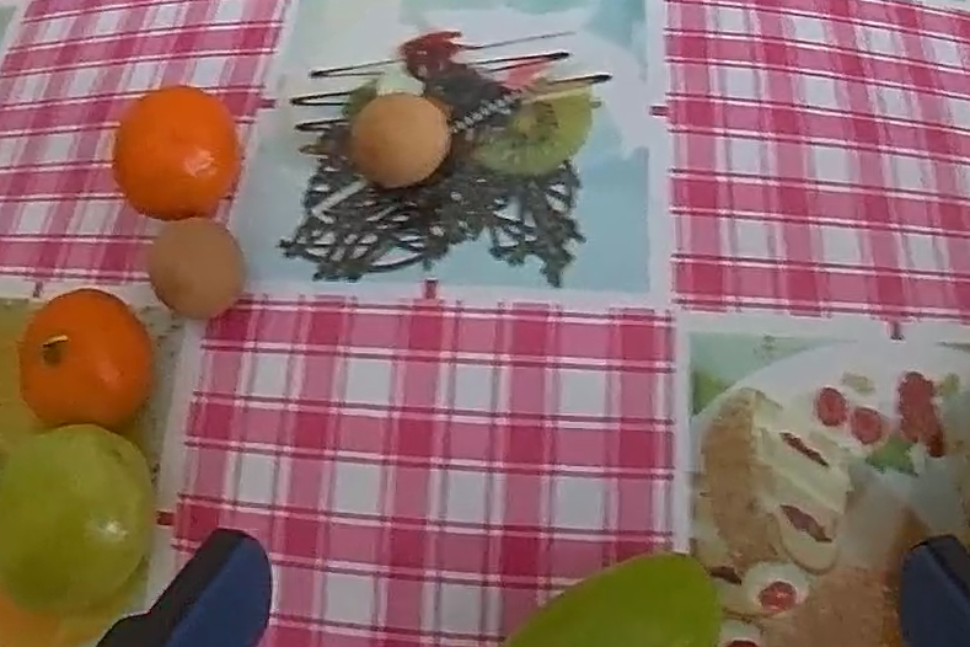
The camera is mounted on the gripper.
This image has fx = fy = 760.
(1) Is it false or true that the kiwi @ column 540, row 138 lies on the side of the large green fruit @ column 69, row 527 opposite the right?
Solution: false
(2) To push the large green fruit @ column 69, row 527 off the farther of the photo's left and right edges, which side of it do I poke, right or left?
Solution: left
(3) If the round brown fruit @ column 192, row 261 is going to bump into the kiwi by moving sideways, it has to move which way in the picture, left or right?
Solution: right
(4) If the photo were a map with north at the top, would the round brown fruit @ column 192, row 261 be south of the kiwi?
Solution: yes
(5) Would a line sliding down from the top of the photo reach the kiwi before the large green fruit @ column 69, row 527?
Solution: yes
(6) If the robot turns its camera a little to the left, does the round brown fruit @ column 192, row 261 move toward the middle of the view?
Solution: yes
